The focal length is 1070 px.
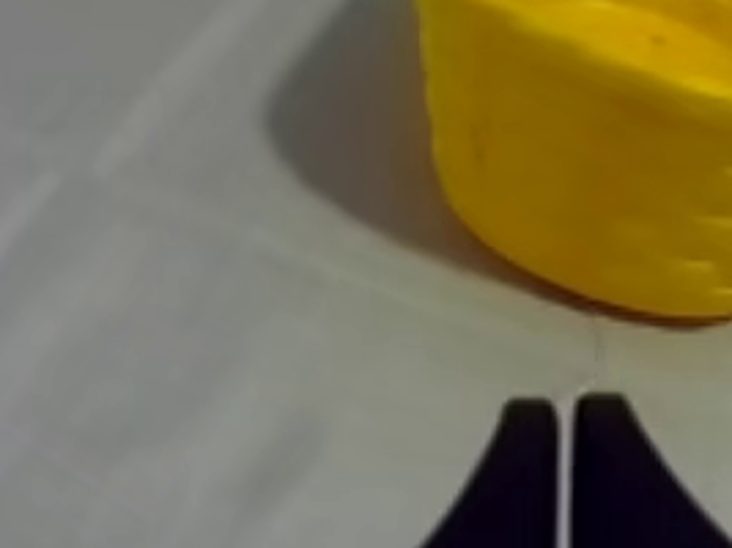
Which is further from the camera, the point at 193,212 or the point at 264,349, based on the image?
the point at 193,212

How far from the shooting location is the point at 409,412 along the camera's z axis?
0.350m

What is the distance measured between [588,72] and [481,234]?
0.102 metres

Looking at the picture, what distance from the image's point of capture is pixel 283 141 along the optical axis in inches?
17.43

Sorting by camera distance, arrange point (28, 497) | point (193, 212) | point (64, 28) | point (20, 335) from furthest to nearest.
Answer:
point (64, 28) > point (193, 212) > point (20, 335) > point (28, 497)

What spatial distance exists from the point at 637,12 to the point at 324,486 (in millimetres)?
314

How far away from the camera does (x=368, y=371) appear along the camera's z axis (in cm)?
36.0

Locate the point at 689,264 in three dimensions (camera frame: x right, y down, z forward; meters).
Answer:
(0.111, -0.003, 0.355)

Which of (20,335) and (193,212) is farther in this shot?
(193,212)

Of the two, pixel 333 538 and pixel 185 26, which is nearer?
pixel 333 538

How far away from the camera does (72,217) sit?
1.294 ft

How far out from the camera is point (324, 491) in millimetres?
323

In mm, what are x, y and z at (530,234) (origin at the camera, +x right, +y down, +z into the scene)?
(58, -14, 374)

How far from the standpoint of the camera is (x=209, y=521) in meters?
0.310

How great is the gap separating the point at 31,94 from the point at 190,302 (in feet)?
0.459

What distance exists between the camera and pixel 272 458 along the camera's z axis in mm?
329

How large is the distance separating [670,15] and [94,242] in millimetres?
310

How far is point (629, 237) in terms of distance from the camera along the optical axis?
352 mm

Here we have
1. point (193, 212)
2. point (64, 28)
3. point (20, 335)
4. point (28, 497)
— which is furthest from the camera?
point (64, 28)

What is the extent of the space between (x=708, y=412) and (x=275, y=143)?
20.5 cm

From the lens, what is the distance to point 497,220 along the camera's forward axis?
38.0cm

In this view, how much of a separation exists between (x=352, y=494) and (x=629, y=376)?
115 millimetres

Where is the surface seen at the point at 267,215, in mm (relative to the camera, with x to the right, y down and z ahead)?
(-38, -22, 409)
